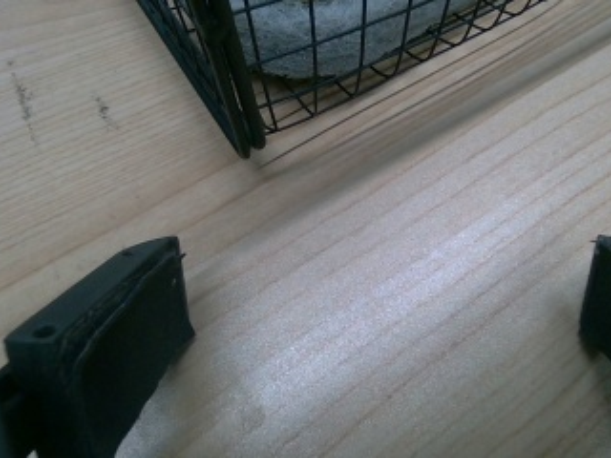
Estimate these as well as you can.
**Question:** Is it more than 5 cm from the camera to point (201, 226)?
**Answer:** Yes

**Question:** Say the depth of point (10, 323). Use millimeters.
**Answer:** 103 mm

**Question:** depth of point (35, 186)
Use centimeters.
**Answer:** 12.2 cm

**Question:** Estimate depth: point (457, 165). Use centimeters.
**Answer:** 11.4 cm

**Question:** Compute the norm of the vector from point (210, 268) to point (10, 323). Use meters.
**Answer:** 0.048 m

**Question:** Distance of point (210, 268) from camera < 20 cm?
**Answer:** Yes

